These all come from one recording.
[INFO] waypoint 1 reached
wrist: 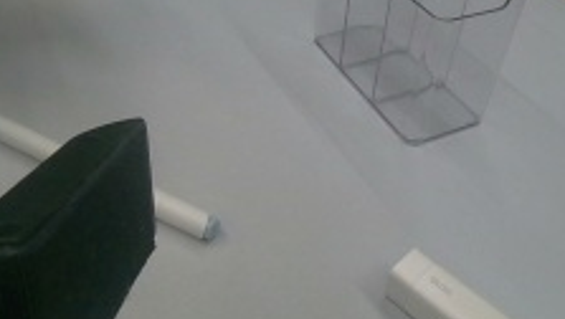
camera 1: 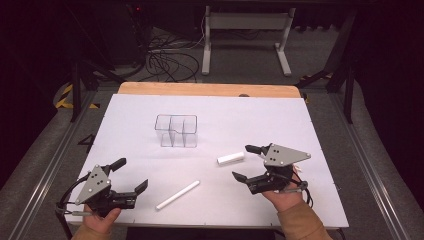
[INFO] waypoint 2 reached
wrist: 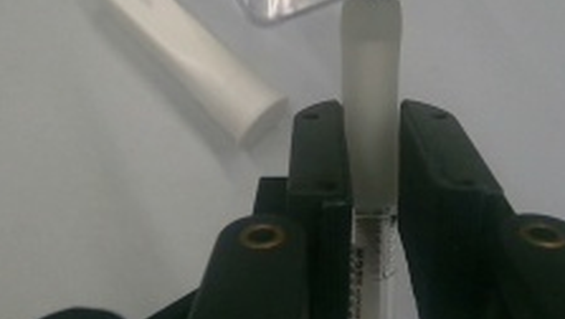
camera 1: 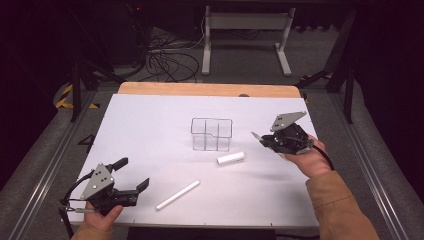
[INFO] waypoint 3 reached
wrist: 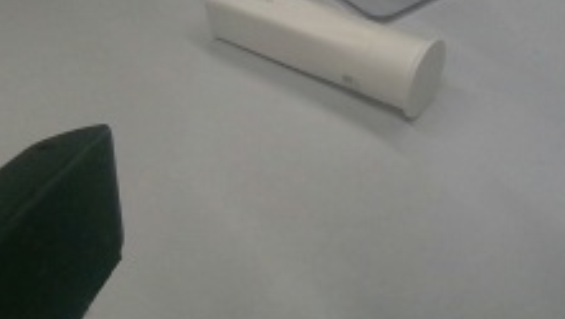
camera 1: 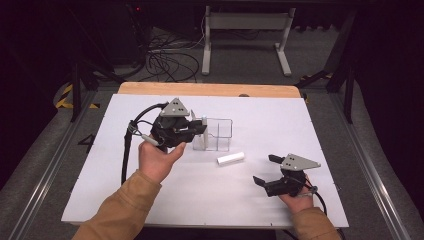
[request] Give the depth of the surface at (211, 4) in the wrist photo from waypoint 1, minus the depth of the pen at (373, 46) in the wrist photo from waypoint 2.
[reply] 344 millimeters
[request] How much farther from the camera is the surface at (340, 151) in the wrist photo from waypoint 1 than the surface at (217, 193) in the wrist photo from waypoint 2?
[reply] 106 millimeters
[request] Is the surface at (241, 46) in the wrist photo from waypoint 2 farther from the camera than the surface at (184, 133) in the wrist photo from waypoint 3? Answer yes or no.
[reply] yes
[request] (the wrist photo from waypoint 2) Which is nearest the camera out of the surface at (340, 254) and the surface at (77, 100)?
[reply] the surface at (340, 254)
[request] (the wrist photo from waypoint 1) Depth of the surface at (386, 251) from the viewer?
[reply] 270 millimeters
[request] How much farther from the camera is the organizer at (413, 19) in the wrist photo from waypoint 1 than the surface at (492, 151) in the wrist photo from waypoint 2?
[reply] 46 millimeters
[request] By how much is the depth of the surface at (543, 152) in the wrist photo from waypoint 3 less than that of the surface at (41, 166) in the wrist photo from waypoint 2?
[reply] 39 millimeters
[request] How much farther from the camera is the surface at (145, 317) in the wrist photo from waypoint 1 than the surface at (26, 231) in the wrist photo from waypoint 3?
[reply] 178 millimeters
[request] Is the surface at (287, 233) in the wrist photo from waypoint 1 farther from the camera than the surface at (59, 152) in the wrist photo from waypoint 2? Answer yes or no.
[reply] yes
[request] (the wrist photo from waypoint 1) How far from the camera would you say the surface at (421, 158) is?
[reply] 319 millimeters
